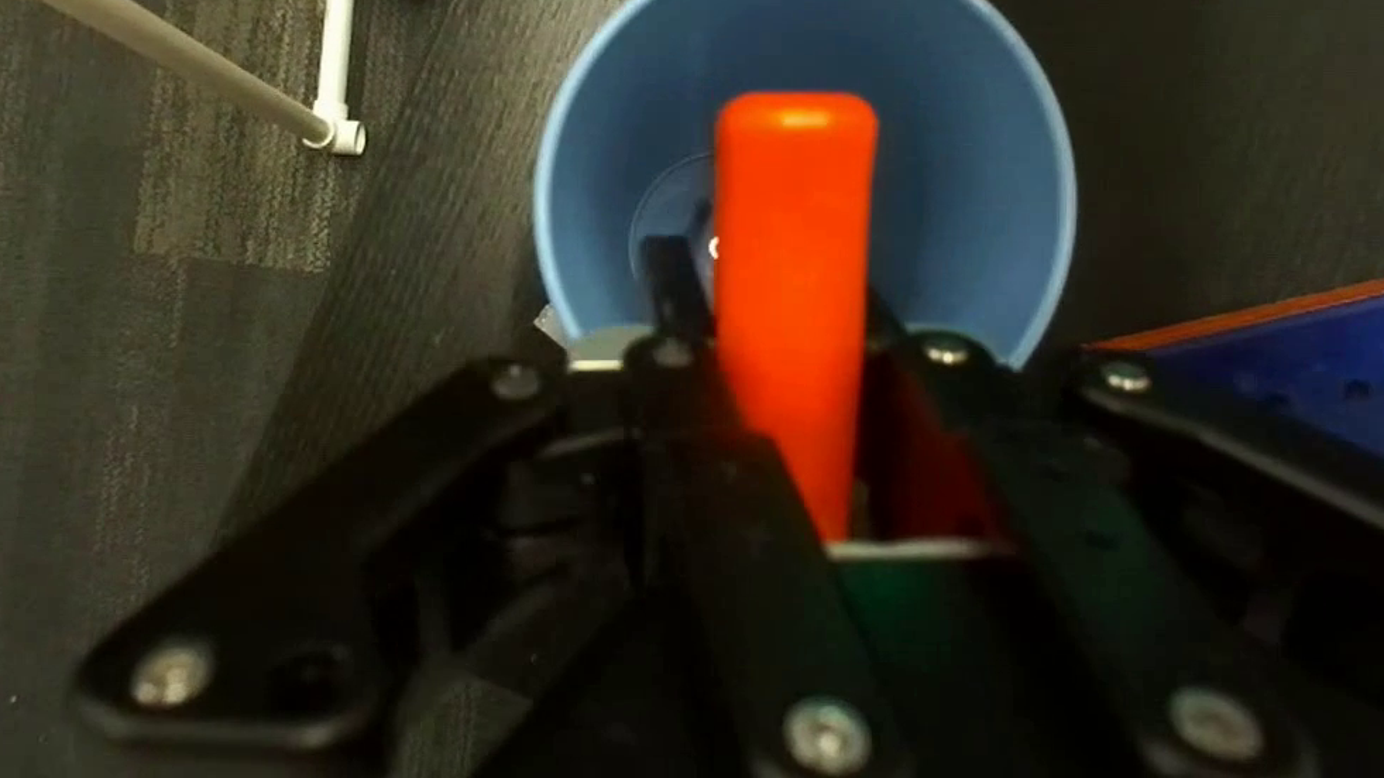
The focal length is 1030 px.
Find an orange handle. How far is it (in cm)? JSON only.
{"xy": [794, 137], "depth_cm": 13.4}
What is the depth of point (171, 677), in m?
0.076
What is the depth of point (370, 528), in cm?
9.3
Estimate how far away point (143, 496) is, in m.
1.338
